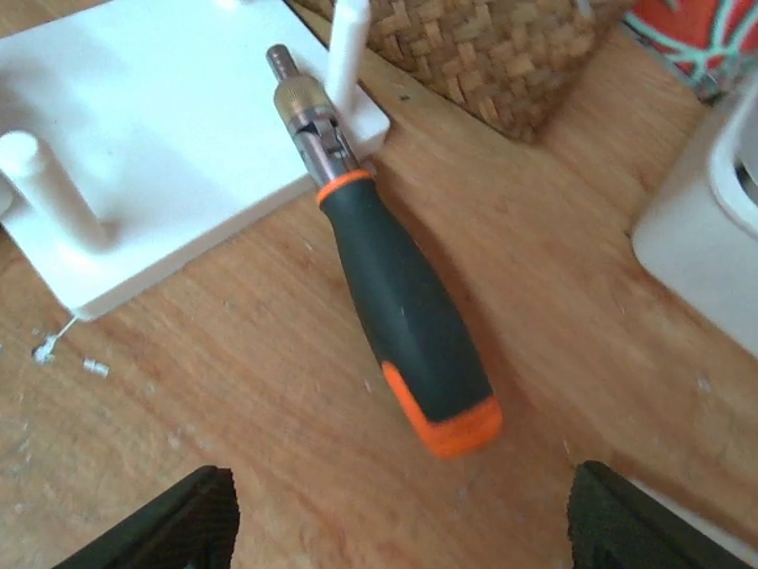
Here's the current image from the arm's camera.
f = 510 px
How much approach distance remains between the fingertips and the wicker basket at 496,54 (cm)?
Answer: 18.2 cm or so.
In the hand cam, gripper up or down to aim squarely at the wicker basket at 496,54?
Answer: Up, in the camera frame.
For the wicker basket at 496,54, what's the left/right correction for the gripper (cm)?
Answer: Estimate: 3.9 cm right.
